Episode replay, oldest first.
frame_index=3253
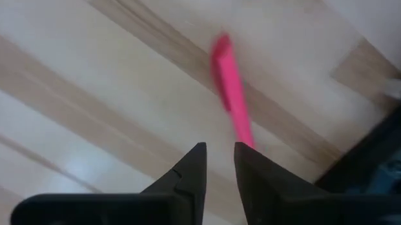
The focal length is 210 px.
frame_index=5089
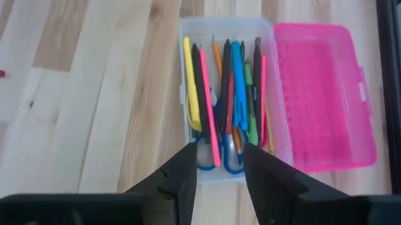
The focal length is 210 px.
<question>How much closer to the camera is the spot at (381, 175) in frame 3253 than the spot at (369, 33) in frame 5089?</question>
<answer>23.7 centimeters.</answer>
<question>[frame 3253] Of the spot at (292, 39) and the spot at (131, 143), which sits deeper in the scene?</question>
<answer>The spot at (131, 143).</answer>
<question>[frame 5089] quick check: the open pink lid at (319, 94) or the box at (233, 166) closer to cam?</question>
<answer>The box.</answer>
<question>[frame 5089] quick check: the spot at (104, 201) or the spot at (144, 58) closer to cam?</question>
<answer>The spot at (104, 201).</answer>
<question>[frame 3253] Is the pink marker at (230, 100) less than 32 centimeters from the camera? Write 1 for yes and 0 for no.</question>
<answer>1</answer>
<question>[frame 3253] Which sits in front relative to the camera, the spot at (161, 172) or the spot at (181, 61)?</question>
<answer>The spot at (181, 61).</answer>
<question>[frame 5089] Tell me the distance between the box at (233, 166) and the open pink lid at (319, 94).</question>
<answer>18.3 centimeters.</answer>
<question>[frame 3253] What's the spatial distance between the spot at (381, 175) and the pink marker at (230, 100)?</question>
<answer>11.4 centimeters.</answer>
